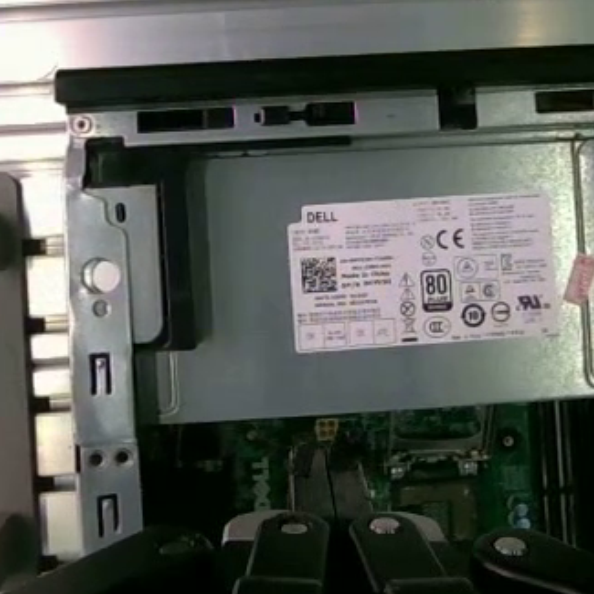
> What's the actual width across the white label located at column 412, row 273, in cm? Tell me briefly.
Best guess: 4 cm.
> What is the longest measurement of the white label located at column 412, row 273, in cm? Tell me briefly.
Around 8 cm, longest side.
